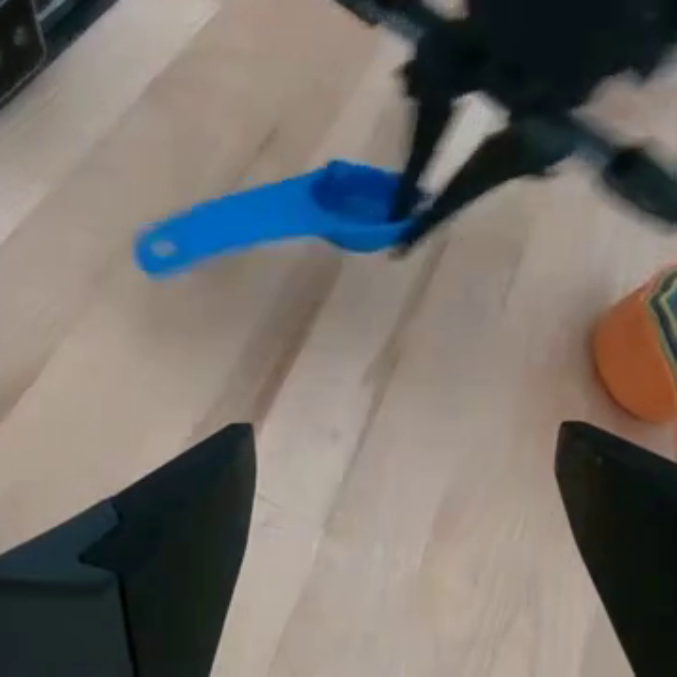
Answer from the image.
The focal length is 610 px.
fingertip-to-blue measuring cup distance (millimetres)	173
